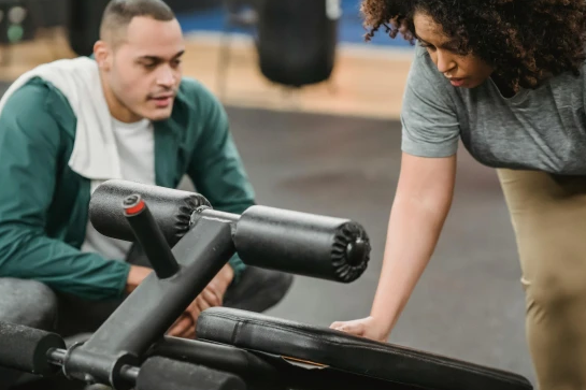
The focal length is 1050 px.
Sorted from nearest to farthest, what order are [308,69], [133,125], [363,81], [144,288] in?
[144,288] < [133,125] < [308,69] < [363,81]

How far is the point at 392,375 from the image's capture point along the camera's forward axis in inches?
51.2

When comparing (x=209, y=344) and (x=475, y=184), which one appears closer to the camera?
(x=209, y=344)

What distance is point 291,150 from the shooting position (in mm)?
4939

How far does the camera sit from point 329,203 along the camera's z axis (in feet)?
13.3

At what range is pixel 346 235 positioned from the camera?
43.8 inches

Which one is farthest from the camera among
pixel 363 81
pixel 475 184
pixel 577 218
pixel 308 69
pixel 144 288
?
pixel 363 81

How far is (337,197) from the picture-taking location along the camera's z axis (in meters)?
4.15

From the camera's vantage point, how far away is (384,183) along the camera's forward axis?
434 cm

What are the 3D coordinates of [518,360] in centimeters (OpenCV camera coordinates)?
(56, 41, 261)

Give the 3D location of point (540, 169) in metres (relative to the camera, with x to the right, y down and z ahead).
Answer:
(0.41, -0.04, 1.74)

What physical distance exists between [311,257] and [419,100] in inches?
25.9

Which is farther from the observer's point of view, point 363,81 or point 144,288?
point 363,81

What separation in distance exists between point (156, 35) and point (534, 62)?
843mm

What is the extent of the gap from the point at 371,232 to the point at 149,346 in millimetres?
2574

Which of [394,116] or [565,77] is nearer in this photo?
[565,77]

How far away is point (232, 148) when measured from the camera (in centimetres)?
230

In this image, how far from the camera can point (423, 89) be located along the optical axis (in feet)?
5.54

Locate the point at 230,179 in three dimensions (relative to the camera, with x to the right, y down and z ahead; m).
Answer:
(-0.13, -0.03, 2.25)

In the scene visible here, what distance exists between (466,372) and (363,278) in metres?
1.89

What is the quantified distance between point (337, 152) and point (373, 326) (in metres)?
3.35

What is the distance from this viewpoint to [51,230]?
213 cm

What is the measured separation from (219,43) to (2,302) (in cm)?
633
